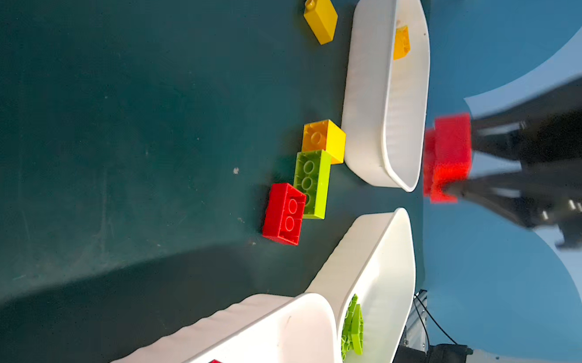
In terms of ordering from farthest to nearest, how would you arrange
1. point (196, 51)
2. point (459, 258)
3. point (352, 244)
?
point (459, 258)
point (352, 244)
point (196, 51)

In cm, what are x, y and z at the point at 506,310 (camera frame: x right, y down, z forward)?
(51.5, 28.8, 66.2)

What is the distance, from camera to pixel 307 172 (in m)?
0.31

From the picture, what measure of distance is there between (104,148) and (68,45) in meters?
0.05

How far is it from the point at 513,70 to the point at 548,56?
60 mm

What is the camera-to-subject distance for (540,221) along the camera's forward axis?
179mm

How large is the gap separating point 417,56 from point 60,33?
467 mm

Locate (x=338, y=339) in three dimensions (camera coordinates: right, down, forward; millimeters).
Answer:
(43, 135, 250)

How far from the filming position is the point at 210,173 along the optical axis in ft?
0.76

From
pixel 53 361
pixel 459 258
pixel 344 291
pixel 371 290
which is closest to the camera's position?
pixel 53 361

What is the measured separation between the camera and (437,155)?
0.18 m

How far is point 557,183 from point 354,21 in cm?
32.3

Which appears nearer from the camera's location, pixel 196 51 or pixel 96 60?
pixel 96 60

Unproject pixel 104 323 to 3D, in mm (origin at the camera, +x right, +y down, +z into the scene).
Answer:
(-109, 78, 165)

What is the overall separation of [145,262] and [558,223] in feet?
0.84

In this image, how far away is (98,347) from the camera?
161mm

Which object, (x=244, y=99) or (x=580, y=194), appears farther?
(x=244, y=99)

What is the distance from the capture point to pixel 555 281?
2.016 ft

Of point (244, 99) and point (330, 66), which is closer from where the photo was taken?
point (244, 99)

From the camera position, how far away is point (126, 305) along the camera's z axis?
17.5 cm

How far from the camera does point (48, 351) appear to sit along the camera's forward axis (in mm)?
144

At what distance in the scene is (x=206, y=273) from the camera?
0.728ft

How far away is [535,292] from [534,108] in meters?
0.67
